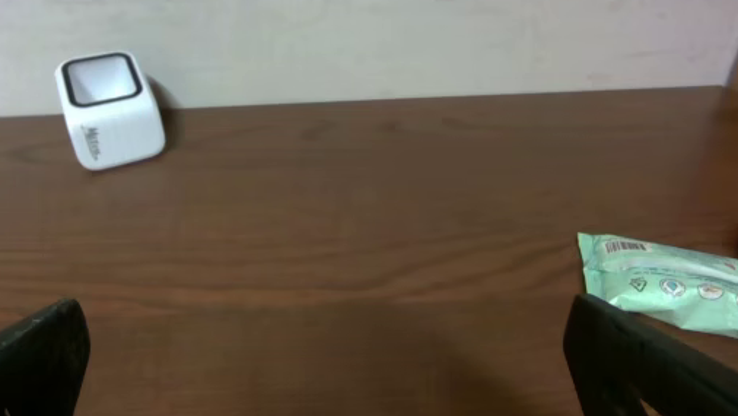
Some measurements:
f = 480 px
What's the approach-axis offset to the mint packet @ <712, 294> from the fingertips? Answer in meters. Looks like 0.159 meters.
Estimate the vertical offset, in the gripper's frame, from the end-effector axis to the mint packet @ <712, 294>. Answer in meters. Shift 0.117 meters down.
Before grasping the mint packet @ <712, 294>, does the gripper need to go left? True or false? false
